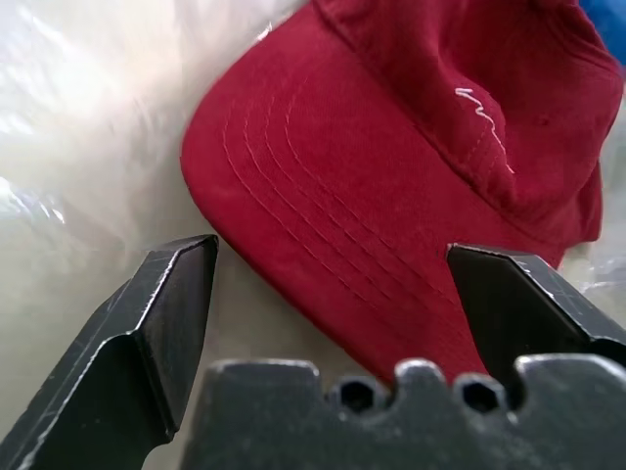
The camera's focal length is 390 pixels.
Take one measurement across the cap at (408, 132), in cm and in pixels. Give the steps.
True size ≈ 13.6 cm
Edge pixels: (283, 24), (558, 261)
Apparent size = √((558 - 283)² + (261 - 24)²) = 363 px
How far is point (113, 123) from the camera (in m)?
0.106
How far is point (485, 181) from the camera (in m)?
0.132
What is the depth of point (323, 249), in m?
0.105
